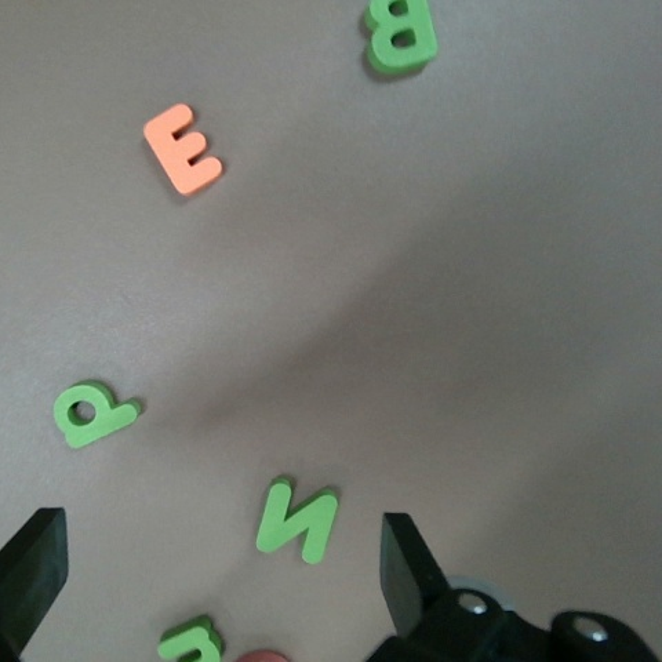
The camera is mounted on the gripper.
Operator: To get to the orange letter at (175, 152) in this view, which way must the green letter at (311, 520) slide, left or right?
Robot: left
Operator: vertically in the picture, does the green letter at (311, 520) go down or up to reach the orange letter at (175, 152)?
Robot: up
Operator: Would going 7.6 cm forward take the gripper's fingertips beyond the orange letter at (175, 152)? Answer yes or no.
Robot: yes
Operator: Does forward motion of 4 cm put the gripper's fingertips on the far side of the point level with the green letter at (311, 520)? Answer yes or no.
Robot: no
